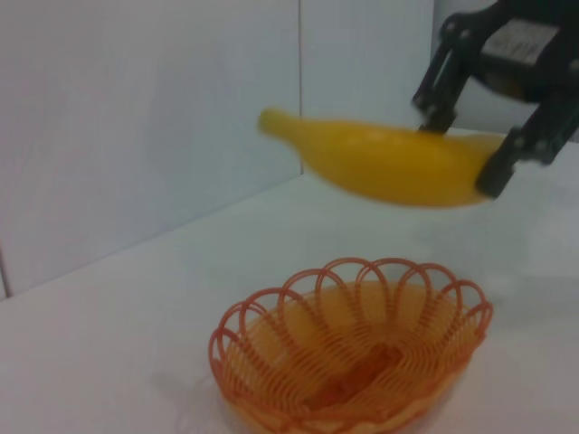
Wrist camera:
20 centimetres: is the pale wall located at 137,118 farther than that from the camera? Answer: Yes
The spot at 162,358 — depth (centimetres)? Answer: 36.1 centimetres.
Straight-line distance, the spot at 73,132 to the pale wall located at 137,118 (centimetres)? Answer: Just about 6.0 centimetres.
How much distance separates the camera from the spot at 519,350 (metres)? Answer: Looks like 0.355 metres.
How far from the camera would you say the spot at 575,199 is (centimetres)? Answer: About 59.6 centimetres from the camera.
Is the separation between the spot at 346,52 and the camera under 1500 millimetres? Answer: Yes
